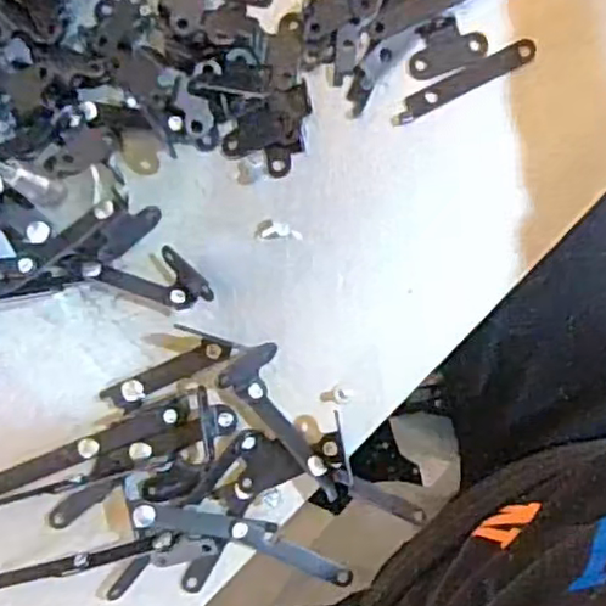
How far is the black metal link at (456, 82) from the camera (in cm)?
29.8
